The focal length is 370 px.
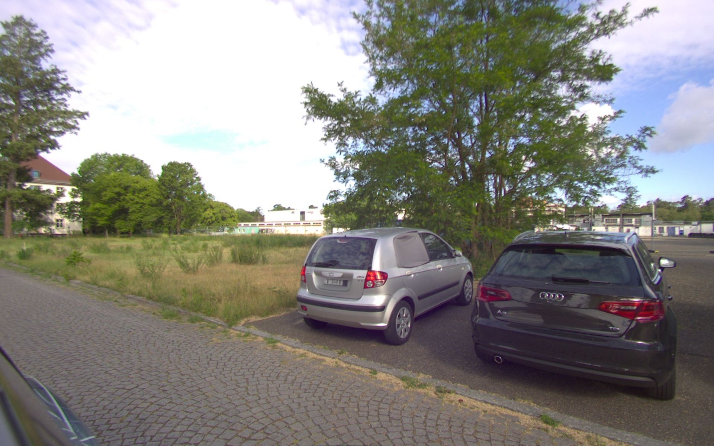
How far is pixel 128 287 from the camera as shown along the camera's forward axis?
9.17 meters

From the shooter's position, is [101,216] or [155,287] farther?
[101,216]

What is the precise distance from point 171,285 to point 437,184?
7098mm

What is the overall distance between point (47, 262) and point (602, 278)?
65.6 ft

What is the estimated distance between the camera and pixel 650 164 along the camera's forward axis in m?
12.8

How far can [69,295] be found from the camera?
8.97m

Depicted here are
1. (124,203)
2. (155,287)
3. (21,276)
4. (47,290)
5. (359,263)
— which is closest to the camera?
(359,263)

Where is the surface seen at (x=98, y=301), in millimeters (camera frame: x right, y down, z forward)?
(-5621, 1721, 8253)

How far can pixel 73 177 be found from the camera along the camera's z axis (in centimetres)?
7682

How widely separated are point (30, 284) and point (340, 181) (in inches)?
392

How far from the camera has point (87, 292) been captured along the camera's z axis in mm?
9674

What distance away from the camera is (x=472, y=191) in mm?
8974

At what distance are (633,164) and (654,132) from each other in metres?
3.51

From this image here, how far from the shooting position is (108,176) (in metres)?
74.5

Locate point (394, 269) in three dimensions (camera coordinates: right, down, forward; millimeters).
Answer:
(549, 588, 4733)

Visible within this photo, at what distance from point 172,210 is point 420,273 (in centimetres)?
5590

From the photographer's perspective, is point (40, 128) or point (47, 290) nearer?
point (47, 290)

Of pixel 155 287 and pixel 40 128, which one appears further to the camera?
pixel 40 128

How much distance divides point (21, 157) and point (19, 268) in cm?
4268

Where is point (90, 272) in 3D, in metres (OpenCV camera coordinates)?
(-8.80, 1.68, 12.53)

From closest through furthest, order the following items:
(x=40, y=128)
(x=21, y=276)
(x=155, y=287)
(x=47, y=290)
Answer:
1. (x=155, y=287)
2. (x=47, y=290)
3. (x=21, y=276)
4. (x=40, y=128)

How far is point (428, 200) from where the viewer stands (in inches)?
381

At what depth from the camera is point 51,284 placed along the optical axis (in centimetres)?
1122
